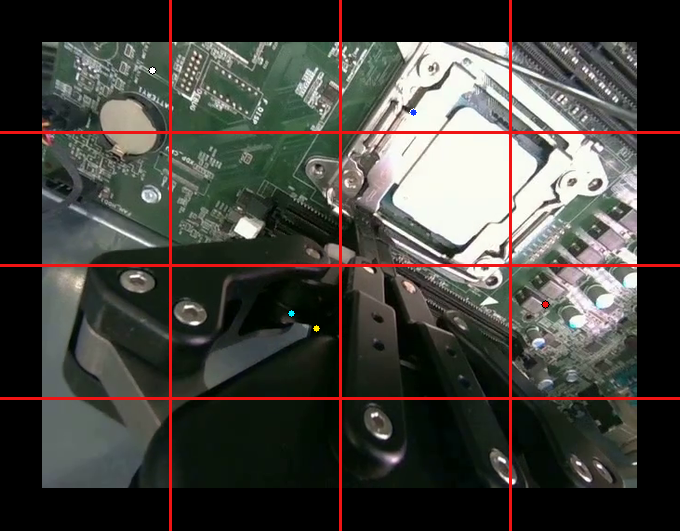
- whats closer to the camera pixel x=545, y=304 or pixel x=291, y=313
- pixel x=291, y=313
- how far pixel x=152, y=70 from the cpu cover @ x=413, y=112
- It comes to 92 millimeters.
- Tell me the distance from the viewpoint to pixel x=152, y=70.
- Somewhere near 127 millimeters.
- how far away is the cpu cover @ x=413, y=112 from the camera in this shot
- 126 millimeters, roughly.
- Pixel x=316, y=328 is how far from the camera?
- Approximately 111 millimeters.
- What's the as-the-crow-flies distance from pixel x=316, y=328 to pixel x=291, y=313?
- About 9 millimeters, straight-line.
